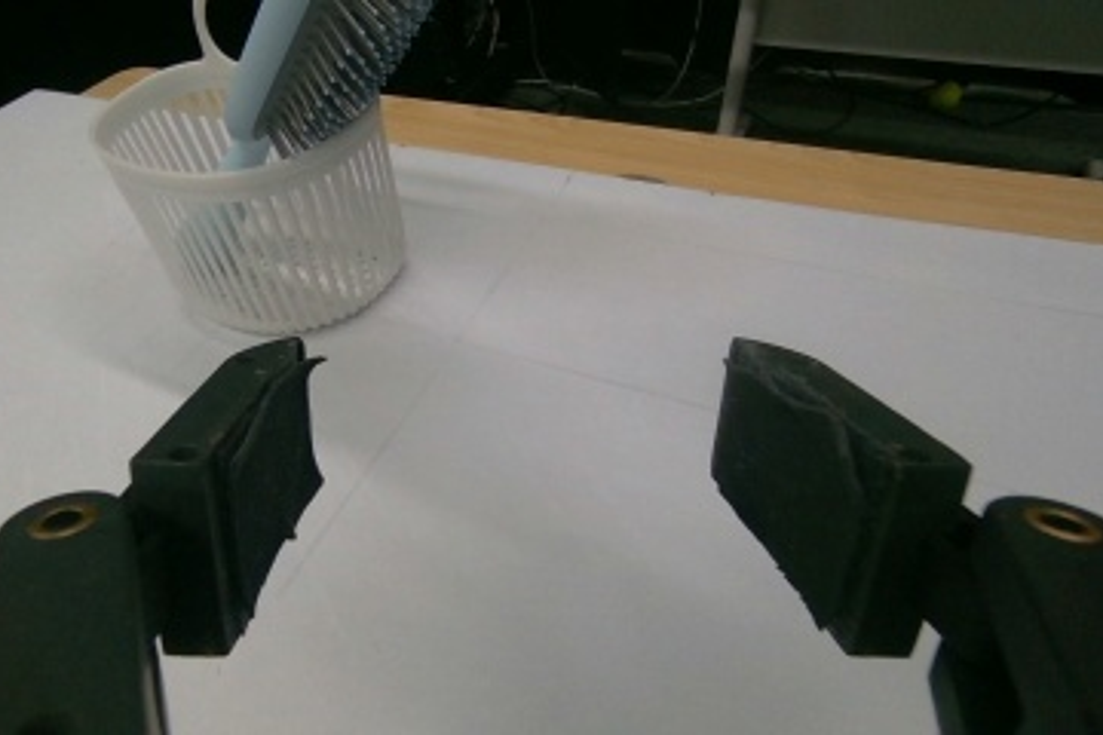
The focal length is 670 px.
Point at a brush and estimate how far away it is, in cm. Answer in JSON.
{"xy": [326, 47], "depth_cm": 22.1}
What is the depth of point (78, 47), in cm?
122.6
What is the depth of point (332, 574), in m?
0.235
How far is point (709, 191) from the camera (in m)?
0.365
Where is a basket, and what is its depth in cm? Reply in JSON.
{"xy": [274, 237], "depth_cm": 27.7}
